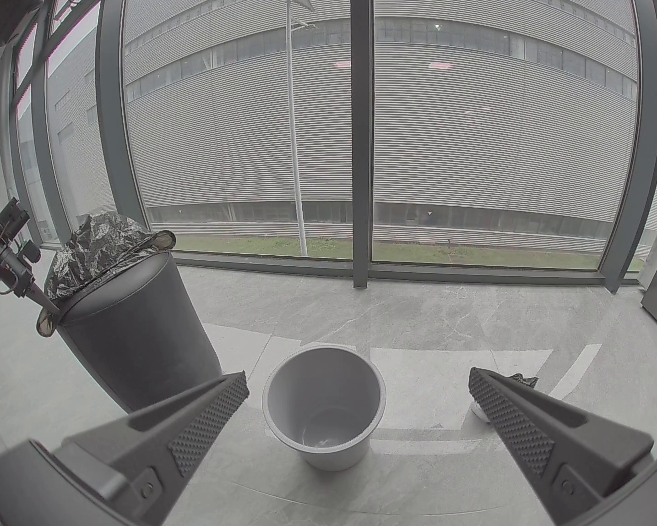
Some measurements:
Quick one: depth of pixel 356,67? -> around 66.2 cm
Looking at this photo, what's the depth of pixel 205,129? -> around 101.1 cm
How distant is pixel 205,129 from pixel 508,243? -> around 158.7 cm
Please report the distance between the lens and pixel 508,243. -> around 94.5 cm
